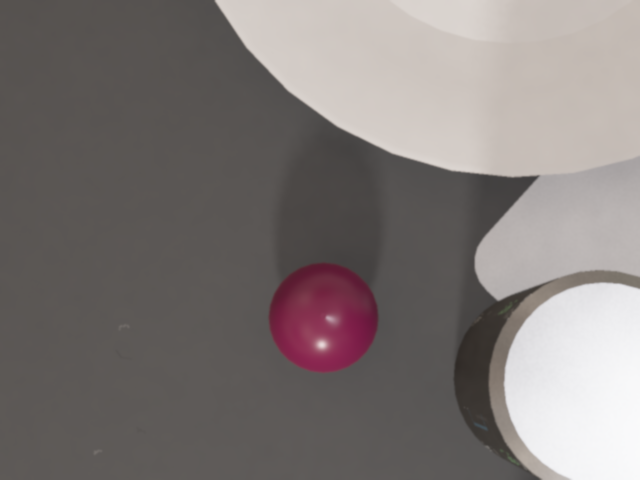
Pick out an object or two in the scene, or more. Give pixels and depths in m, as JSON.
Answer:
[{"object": "ball", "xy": [323, 317], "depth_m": 0.487}]

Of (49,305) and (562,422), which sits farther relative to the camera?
(49,305)

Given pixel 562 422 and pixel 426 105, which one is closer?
pixel 562 422

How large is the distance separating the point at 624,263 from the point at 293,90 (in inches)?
5.54

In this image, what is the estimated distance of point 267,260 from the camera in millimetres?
529

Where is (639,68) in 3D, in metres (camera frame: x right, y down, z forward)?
(0.119, -0.064, 0.522)

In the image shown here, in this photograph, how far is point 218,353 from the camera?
0.526 metres

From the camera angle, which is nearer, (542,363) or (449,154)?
(542,363)

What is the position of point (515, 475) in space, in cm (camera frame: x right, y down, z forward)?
(7.3, 8.8, 52.2)

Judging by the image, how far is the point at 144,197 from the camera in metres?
0.532

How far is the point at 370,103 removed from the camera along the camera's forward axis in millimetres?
514

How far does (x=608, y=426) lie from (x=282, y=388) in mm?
157

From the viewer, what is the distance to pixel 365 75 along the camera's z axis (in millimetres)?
519

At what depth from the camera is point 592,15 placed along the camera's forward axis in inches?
20.96

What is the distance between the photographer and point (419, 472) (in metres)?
0.522

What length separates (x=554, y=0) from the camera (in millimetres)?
533

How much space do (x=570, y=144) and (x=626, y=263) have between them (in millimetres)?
53

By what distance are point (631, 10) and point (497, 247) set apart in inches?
4.07
